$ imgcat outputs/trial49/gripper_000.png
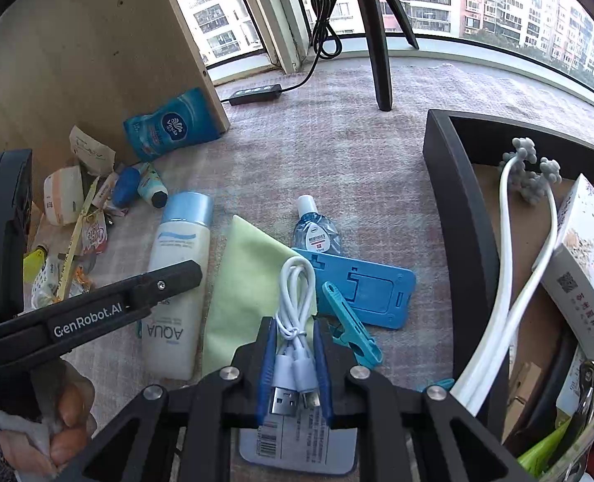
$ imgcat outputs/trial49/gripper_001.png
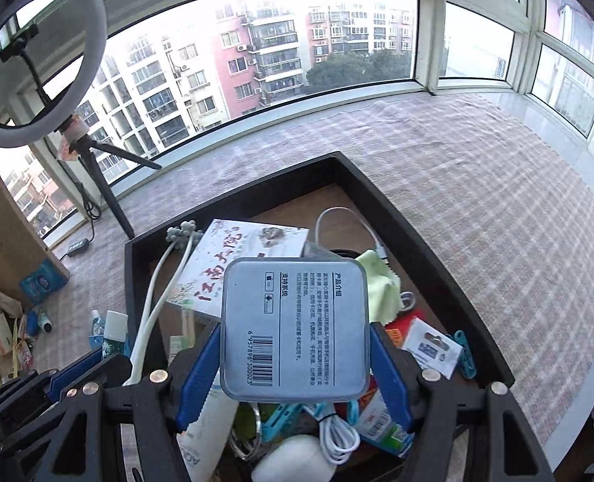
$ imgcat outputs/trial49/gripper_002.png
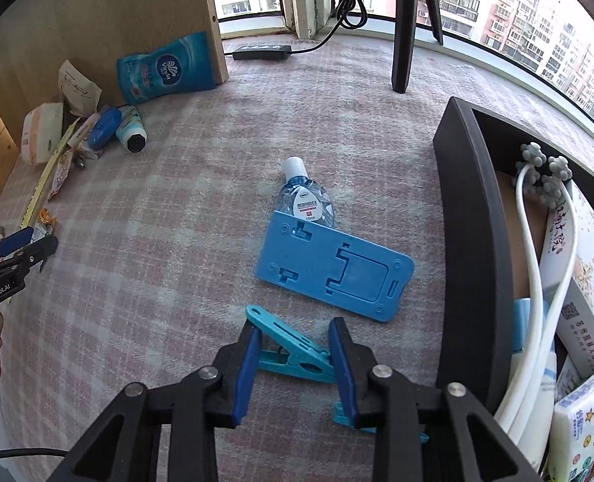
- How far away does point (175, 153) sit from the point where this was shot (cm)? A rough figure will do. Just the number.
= 18
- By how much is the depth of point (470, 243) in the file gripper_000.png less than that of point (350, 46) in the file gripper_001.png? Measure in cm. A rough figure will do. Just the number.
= 34
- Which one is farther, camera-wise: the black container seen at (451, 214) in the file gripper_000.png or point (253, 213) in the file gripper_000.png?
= point (253, 213) in the file gripper_000.png
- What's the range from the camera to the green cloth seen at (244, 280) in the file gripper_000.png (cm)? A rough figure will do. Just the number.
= 14
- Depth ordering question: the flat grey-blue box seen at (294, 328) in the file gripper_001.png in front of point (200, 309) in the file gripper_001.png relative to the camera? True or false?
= True
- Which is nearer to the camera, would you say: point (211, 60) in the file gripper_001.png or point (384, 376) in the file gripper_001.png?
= point (384, 376) in the file gripper_001.png
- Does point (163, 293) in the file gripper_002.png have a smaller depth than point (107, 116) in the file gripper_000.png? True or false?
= True
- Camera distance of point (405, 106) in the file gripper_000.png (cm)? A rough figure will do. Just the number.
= 22
